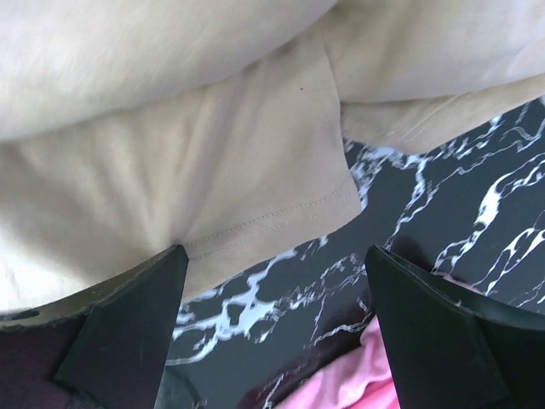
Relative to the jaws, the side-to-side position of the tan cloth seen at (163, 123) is 3.8 cm to the left.
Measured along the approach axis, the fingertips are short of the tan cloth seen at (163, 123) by 1.8 cm.
